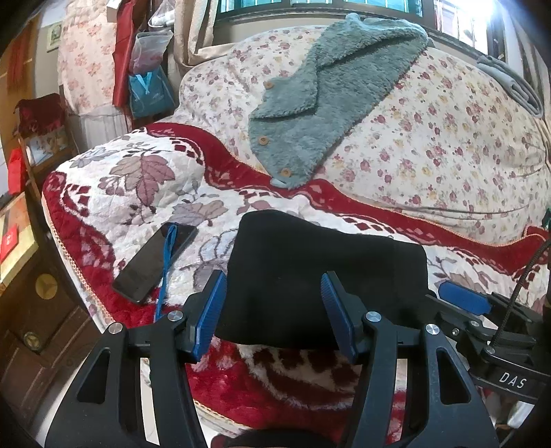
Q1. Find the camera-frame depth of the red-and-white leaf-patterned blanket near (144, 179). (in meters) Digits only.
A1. 0.384

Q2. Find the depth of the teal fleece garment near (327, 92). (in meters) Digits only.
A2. 0.487

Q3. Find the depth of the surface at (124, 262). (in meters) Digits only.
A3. 0.280

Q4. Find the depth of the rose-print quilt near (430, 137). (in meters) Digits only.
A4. 0.420

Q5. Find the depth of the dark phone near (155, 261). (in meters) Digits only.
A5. 0.271

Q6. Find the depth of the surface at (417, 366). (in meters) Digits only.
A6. 0.051

